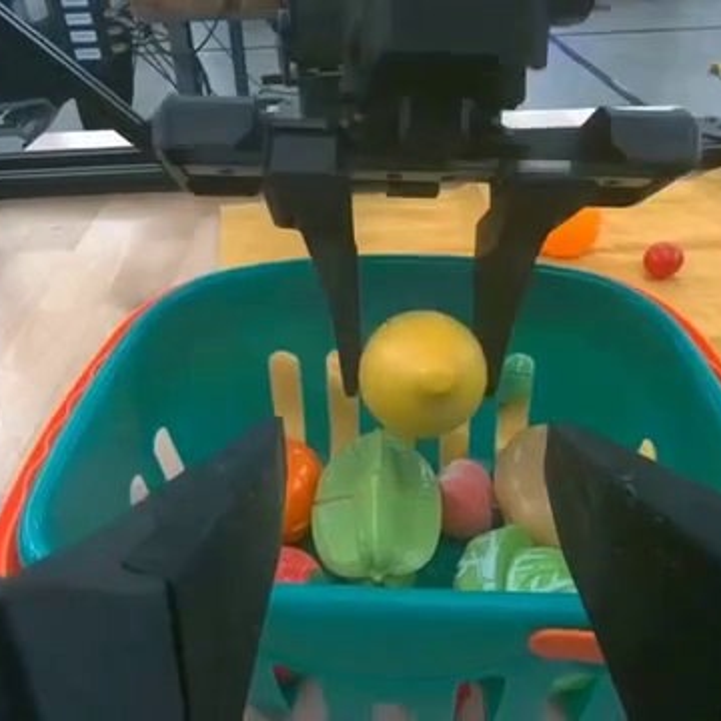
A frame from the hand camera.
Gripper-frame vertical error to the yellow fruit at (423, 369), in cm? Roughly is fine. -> It's 2 centimetres down in the gripper's frame.
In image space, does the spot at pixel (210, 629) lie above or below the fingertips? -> In the picture, the spot at pixel (210, 629) is below the fingertips.
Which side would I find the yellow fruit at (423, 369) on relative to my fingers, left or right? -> My answer: right.
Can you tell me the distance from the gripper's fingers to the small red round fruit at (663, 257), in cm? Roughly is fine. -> 40 centimetres from the fingertips.
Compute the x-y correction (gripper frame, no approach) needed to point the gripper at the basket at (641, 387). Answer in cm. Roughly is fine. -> The gripper should go 10 centimetres to the right and 5 centimetres down.
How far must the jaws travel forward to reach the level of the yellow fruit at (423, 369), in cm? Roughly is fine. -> 10 centimetres ahead.
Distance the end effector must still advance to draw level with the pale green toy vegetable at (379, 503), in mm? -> I'd say 118 millimetres.
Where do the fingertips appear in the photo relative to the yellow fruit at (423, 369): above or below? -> The fingertips appear below the yellow fruit at (423, 369) in the photo.
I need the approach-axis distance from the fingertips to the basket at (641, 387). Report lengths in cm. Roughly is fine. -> 14 centimetres along the approach axis.
